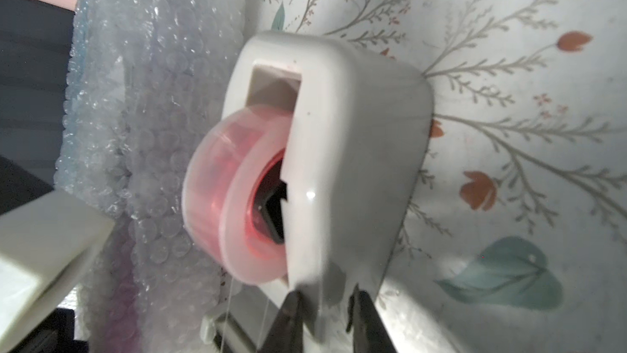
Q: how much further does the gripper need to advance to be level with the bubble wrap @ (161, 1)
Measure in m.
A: 0.087 m
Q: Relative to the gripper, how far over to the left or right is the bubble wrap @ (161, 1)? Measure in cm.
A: 8.3 cm to the left
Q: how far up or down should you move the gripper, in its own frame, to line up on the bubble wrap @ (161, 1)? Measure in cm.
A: 8.3 cm up
